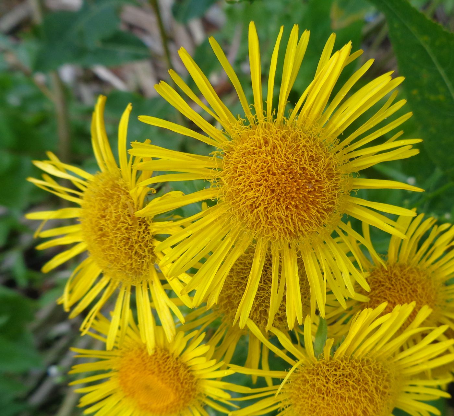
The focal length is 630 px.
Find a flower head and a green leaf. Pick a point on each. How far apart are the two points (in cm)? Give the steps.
Flower head: pixel (280, 174), depth ~ 14.6 cm
Green leaf: pixel (320, 337), depth ~ 14.7 cm
Difference across the image ~ 3.9 cm
Depth difference = 14.7 - 14.6 = 0.1 cm
Straight-line distance = sqrt(difference across the image**2 + depth difference**2) = sqrt(3.9**2 + 0.1**2) = 3.9 cm
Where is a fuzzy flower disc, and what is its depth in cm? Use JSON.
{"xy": [283, 181], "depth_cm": 14.6}
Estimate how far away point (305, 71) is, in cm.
18.9
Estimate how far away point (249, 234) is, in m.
0.15
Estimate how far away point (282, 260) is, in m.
0.15
